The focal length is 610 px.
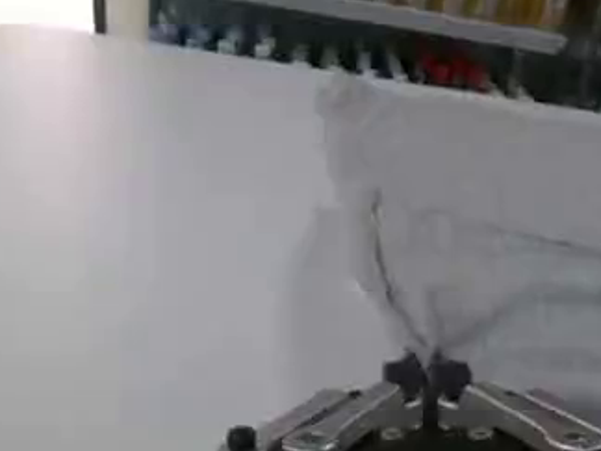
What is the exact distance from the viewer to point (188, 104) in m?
0.379

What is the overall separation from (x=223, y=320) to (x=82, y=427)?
59 mm

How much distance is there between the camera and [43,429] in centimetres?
18.1

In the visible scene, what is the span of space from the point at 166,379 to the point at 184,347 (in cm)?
1.5

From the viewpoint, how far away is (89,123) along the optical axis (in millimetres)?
338

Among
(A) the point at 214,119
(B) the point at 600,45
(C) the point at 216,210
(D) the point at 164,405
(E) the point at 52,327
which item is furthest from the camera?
(B) the point at 600,45

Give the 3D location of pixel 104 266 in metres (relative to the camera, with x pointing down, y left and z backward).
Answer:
(0.015, 0.072, -0.242)

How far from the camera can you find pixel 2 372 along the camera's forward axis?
19.7cm

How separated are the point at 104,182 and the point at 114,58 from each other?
16.2cm

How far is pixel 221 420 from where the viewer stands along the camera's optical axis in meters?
0.188

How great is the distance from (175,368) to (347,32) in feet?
3.880

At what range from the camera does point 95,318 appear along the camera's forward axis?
8.64 inches

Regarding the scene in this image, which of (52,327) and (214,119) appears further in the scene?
(214,119)

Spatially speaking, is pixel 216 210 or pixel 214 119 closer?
pixel 216 210

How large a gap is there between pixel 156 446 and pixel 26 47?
32.2 cm

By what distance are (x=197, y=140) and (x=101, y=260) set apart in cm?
11.4

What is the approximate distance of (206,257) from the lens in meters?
0.255

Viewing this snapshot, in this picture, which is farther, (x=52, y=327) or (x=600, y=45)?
(x=600, y=45)

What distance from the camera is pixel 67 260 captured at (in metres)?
0.243

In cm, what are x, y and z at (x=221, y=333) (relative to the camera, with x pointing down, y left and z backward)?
(3.7, 2.7, -21.9)

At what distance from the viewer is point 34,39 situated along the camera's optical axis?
1.410 feet

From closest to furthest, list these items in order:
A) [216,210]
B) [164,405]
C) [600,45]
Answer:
1. [164,405]
2. [216,210]
3. [600,45]

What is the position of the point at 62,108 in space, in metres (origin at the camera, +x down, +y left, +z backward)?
(-0.063, 0.126, -0.349)
